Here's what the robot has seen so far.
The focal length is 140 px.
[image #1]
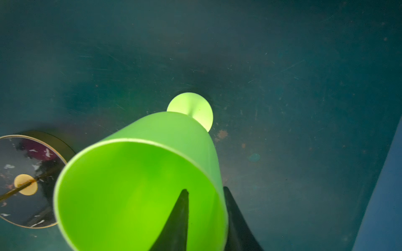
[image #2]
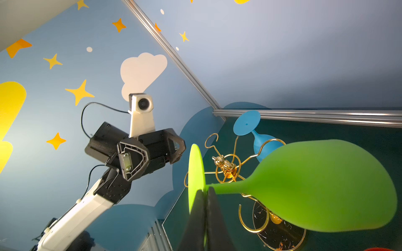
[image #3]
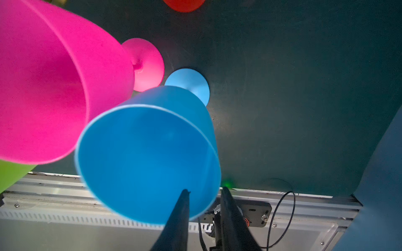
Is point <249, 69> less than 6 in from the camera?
No
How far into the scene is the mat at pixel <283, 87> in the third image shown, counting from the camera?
Around 9.3 in
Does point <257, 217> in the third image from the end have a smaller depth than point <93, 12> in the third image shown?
No
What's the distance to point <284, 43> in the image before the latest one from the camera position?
Around 16.8 in
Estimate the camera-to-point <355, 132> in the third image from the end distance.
Around 9.4 in
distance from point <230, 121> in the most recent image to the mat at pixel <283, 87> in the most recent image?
Around 4.0 in
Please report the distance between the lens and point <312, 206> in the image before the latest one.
Around 4.0 in
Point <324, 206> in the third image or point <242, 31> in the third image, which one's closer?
Point <242, 31> in the third image
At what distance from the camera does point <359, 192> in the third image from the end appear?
Around 10.2 in
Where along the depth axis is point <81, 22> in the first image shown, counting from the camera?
Around 7.9 in
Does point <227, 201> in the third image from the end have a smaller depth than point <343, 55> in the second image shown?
Yes
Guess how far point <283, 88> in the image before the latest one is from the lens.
Around 22.0 in
